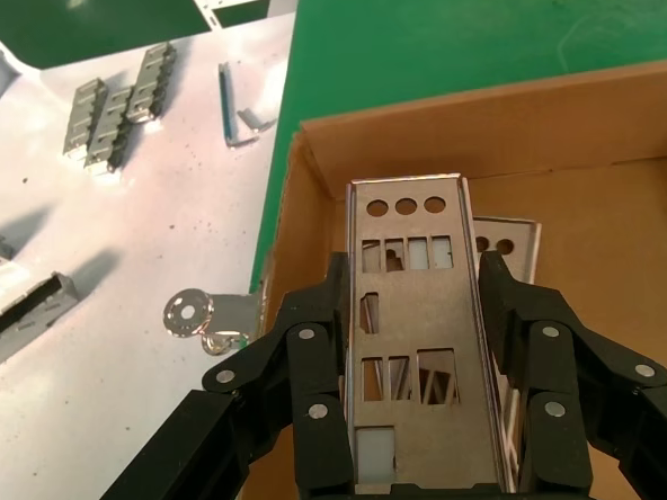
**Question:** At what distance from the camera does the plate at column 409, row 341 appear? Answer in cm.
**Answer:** approx. 14.7 centimeters

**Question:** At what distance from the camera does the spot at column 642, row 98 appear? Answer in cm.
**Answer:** approx. 19.4 centimeters

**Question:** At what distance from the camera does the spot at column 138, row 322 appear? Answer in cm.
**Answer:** approx. 42.4 centimeters

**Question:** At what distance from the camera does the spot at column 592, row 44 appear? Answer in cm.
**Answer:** approx. 26.9 centimeters

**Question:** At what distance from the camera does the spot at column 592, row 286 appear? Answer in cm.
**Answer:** approx. 20.0 centimeters

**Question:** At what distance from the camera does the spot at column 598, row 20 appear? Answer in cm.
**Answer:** approx. 27.6 centimeters

